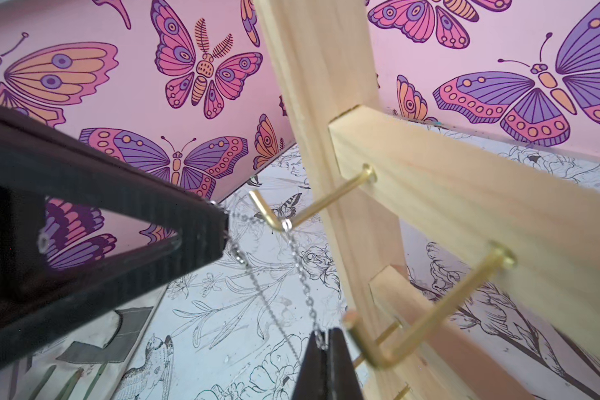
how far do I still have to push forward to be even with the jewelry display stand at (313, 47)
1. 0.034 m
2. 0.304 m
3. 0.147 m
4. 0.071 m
1. 0.034 m
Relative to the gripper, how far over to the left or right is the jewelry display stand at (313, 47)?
Left by 0.005 m.
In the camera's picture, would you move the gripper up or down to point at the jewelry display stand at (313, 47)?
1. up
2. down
1. up
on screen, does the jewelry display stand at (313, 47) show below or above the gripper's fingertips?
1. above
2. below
1. above
